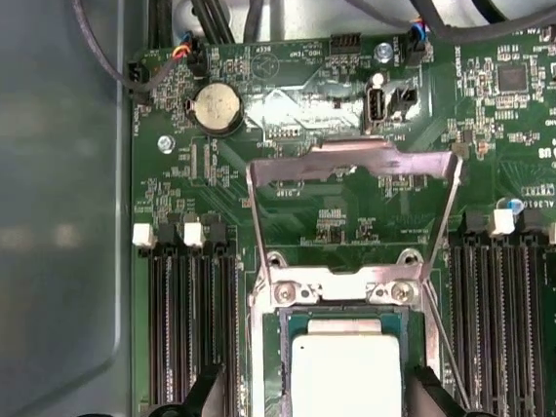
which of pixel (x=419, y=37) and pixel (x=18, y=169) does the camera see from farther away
pixel (x=419, y=37)
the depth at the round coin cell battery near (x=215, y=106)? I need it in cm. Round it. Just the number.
16
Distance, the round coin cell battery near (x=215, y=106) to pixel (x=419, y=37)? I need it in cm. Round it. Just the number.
8
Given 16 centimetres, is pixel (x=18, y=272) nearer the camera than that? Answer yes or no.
Yes.
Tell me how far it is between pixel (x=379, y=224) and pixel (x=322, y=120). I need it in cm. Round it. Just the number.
5
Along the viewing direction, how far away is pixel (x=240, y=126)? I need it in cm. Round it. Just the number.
17
